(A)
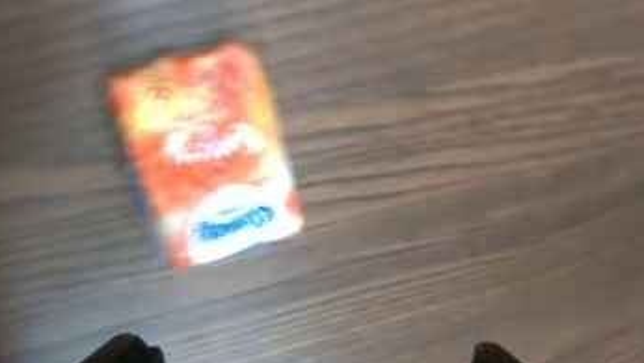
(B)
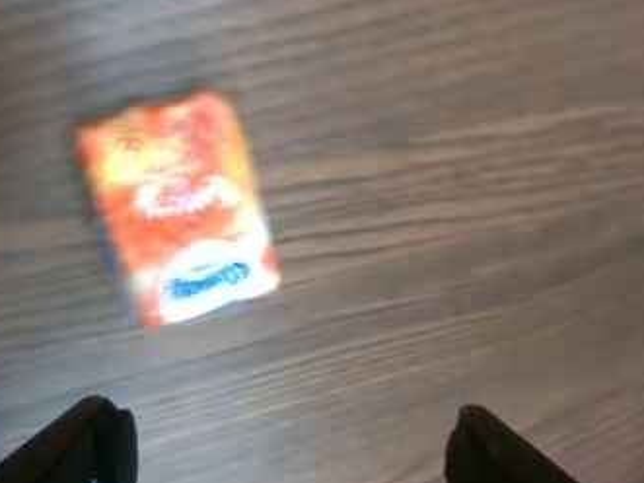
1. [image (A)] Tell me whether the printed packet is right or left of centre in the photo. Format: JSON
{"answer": "left"}
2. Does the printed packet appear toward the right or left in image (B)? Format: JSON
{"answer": "left"}
